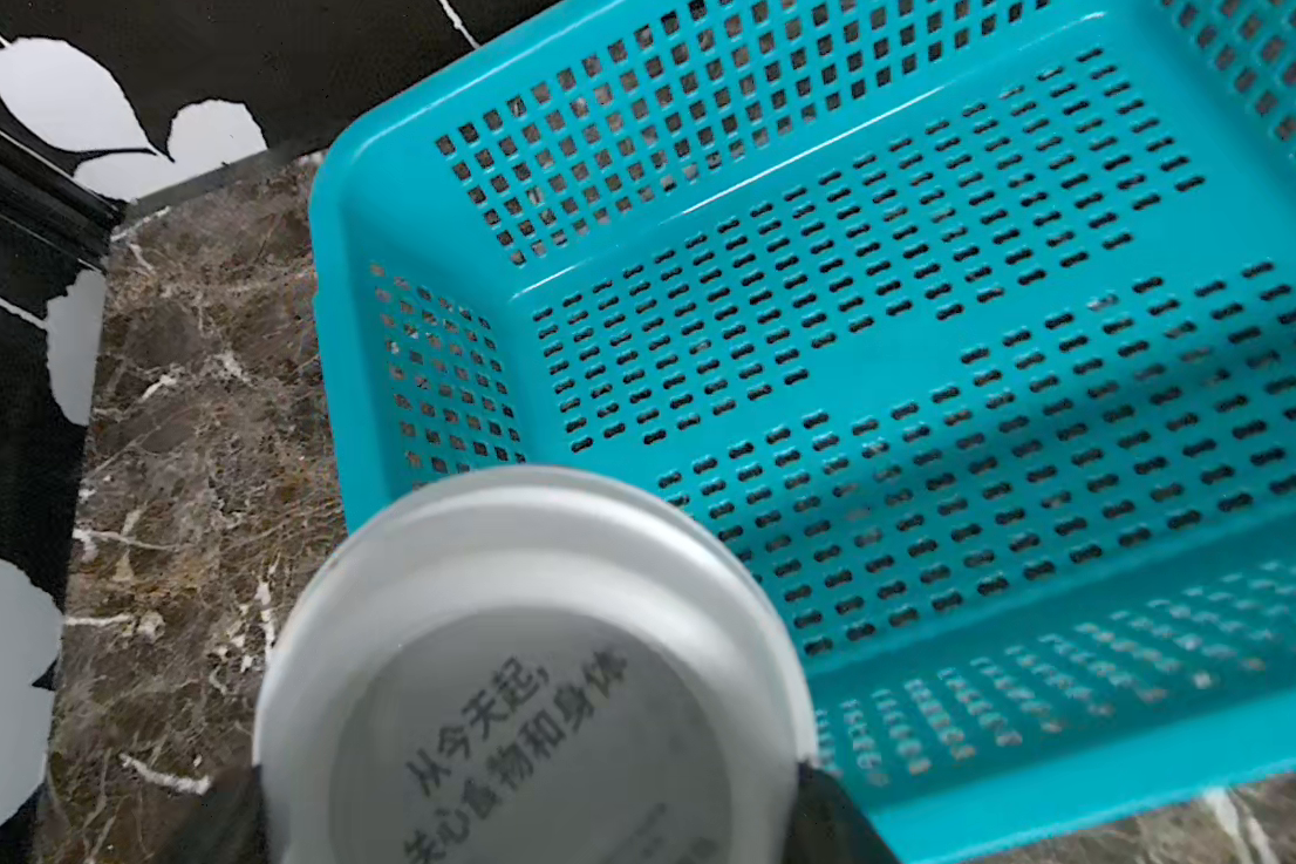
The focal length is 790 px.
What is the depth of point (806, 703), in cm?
9.0
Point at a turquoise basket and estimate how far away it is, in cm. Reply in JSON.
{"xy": [1072, 220], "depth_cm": 29.5}
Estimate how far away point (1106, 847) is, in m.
0.237
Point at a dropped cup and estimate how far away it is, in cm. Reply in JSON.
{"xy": [533, 709], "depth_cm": 9.2}
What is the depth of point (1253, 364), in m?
0.262
